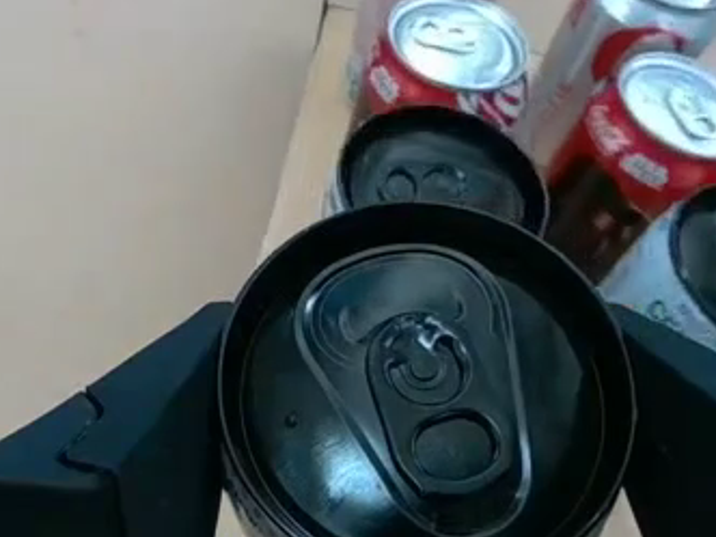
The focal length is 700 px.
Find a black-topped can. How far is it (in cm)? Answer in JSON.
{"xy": [428, 378], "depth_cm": 8.6}
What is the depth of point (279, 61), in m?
0.506
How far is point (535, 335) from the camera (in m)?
0.093
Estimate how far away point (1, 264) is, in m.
0.380
